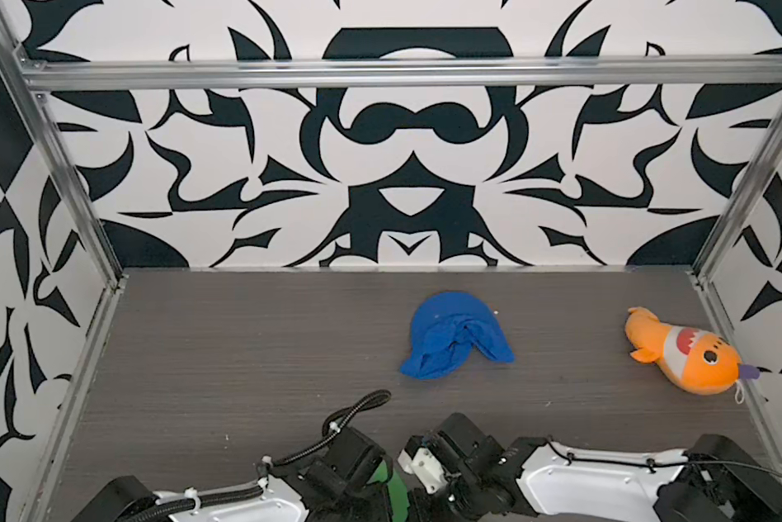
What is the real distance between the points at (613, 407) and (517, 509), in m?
0.426
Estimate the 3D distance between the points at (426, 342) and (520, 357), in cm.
17.7
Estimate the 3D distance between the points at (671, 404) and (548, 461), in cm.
50.7
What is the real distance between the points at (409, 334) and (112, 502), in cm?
72.3
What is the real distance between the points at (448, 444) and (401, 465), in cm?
15.2
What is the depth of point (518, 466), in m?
0.669
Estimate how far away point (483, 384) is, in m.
1.085
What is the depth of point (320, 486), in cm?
72.4
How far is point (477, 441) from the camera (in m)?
0.748
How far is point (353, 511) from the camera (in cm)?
77.1
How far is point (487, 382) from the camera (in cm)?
108.3
